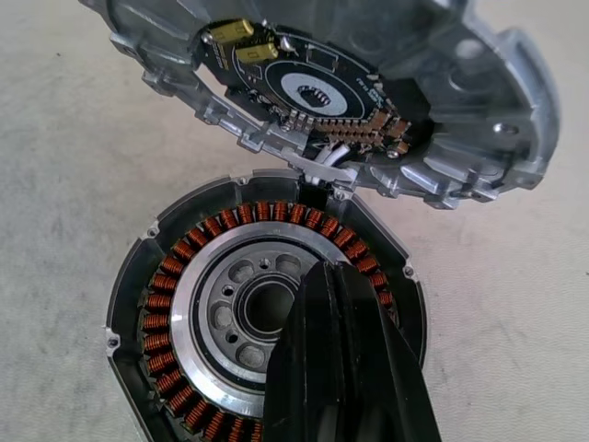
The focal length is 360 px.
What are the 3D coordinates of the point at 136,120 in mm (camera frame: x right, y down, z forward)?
(-66, -42, 157)

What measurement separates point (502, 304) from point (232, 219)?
0.096 metres

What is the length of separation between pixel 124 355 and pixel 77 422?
33 mm

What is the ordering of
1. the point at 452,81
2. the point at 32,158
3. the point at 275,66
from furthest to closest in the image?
the point at 32,158 > the point at 275,66 > the point at 452,81

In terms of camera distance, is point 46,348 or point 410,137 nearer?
point 410,137

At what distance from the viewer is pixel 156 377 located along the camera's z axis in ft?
0.301

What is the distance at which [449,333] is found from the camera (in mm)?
119

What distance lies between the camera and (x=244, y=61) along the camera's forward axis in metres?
0.071

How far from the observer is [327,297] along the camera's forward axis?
7.5 cm

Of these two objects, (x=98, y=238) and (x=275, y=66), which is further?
(x=98, y=238)

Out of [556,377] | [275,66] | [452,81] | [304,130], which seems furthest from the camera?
[556,377]

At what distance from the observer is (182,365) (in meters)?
0.091

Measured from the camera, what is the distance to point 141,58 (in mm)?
73

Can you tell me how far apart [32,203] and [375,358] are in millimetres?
136

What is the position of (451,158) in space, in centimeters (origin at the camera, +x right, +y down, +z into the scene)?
(2.9, -1.1, 6.6)

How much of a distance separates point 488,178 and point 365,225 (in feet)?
0.159

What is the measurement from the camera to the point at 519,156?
0.055 m

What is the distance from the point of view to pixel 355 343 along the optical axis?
0.065 m

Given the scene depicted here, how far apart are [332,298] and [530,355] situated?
0.280ft

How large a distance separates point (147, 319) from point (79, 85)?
0.125 meters

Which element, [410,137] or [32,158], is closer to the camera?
[410,137]

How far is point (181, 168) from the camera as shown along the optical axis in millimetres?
146

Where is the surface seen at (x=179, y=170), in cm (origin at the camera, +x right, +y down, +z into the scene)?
(-4.5, -1.9, 14.6)
